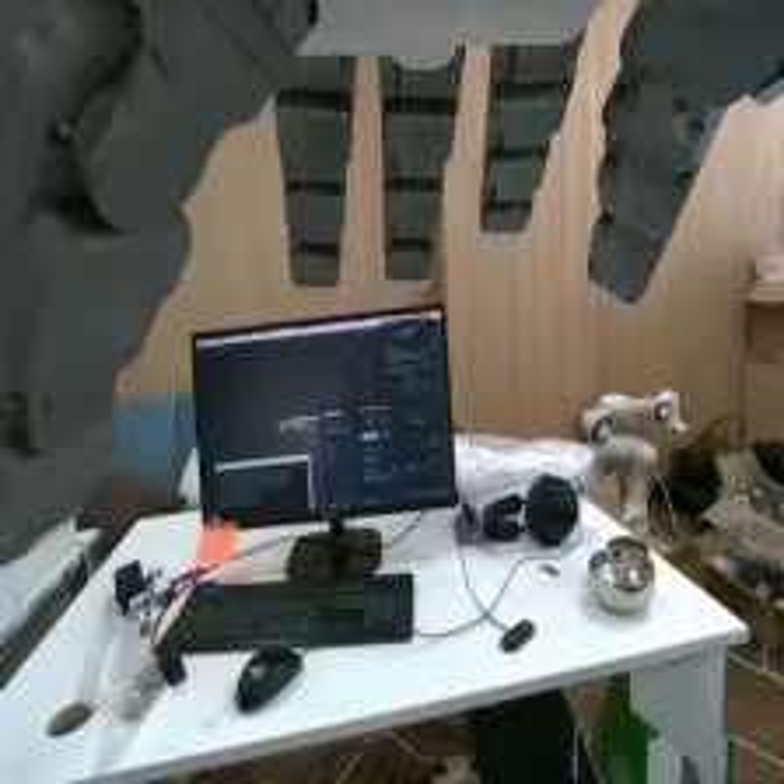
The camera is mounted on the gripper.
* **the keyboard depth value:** 86.8 centimetres
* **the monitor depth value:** 101.9 centimetres
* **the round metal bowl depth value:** 83.1 centimetres
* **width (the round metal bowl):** 10.1 centimetres
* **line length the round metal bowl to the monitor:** 60.9 centimetres
